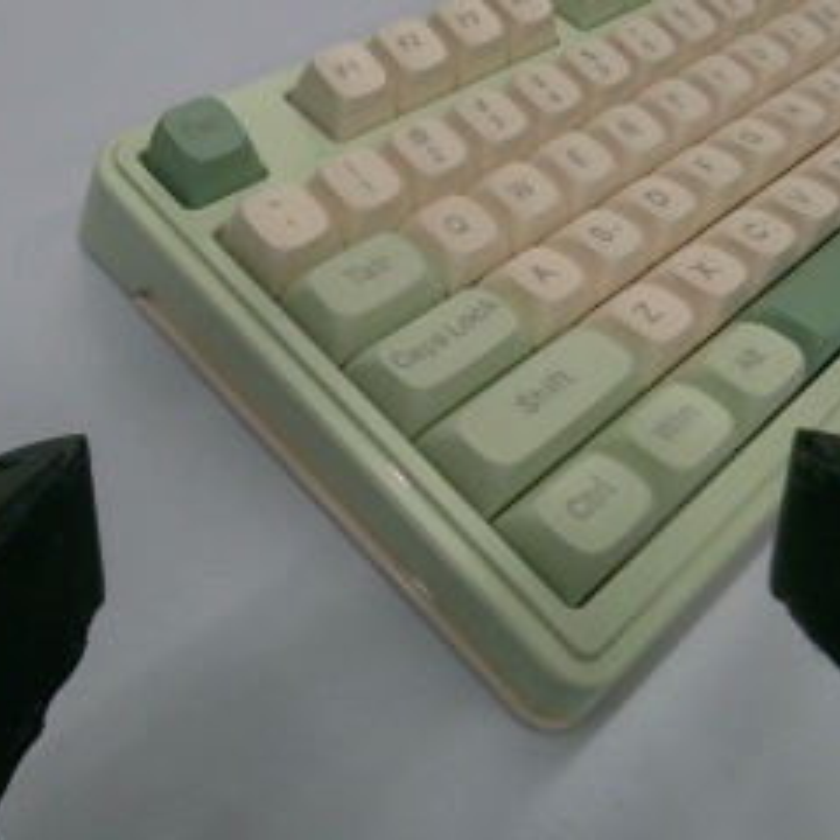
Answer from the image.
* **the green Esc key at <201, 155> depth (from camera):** 14.7 centimeters
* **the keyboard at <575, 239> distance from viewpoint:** 15.2 centimeters
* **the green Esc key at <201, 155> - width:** 2.0 centimeters
